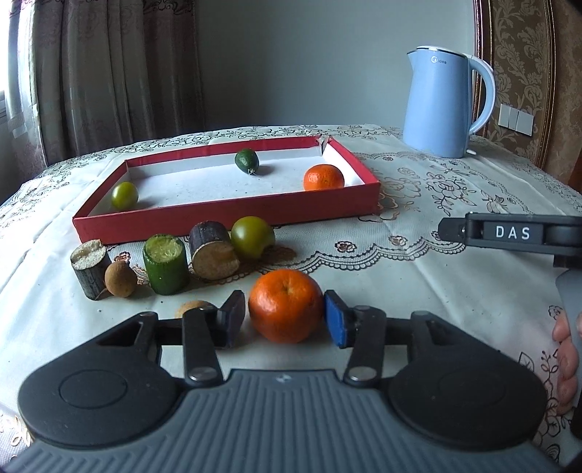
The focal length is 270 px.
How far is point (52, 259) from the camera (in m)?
0.206
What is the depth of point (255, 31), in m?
0.962
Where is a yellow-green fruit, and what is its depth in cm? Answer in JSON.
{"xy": [124, 195], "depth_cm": 26.8}
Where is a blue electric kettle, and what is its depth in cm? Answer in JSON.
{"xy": [442, 103], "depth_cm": 42.5}
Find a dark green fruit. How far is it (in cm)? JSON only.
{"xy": [247, 161], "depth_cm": 34.7}
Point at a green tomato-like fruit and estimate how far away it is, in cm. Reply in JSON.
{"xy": [251, 236], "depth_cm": 19.9}
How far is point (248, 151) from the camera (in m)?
0.354
